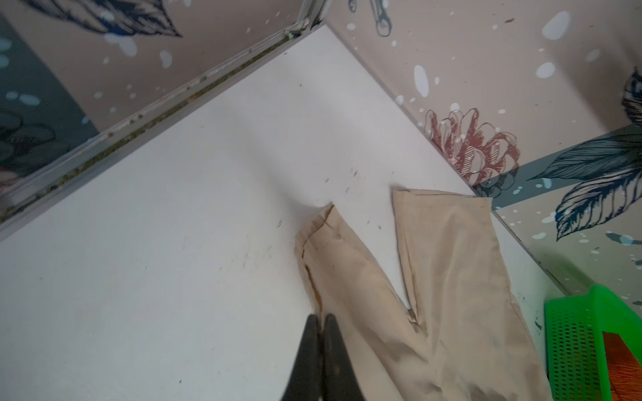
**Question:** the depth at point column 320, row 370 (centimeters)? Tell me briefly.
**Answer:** The depth is 7.1cm.

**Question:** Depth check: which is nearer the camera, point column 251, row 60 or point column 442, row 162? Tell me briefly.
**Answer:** Point column 251, row 60, by the look of it.

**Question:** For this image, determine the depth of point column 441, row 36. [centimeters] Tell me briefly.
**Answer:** It's roughly 42.6cm from the lens.

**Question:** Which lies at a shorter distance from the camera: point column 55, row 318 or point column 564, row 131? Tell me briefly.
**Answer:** Pretty sure it's point column 55, row 318.

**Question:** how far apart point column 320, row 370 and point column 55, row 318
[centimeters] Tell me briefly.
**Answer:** It comes to 28.7cm.

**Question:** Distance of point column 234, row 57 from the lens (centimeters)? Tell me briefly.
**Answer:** About 42.0cm from the camera.

